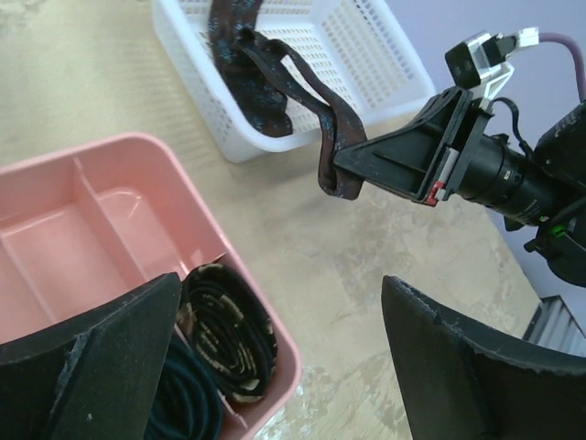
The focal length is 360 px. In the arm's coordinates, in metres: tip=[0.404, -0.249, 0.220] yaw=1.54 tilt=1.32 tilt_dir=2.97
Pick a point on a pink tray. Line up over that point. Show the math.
Pink tray: pixel (104, 215)
Where the gripper would land: (189, 328)
Gap right in the image ≈ -0.070 m
Gap up in the image ≈ 0.075 m
Image right, in the arm's axes = (cos(yaw), sin(yaw)) = (cos(1.54), sin(1.54)) = (0.031, 1.000)
Image up, in the arm's axes = (-sin(yaw), cos(yaw)) = (-1.000, 0.031)
Move = gap right × image right + gap up × image up = -0.070 × (0.031, 1.000) + 0.075 × (-1.000, 0.031) = (-0.077, -0.068) m
New position = tip + move = (0.404, -0.249) + (-0.077, -0.068) = (0.327, -0.317) m
Length of the move = √((-0.077)² + (-0.068)²) = 0.103 m
Lined up already (within 0.02 m)? 0.103 ≥ 0.02, so no
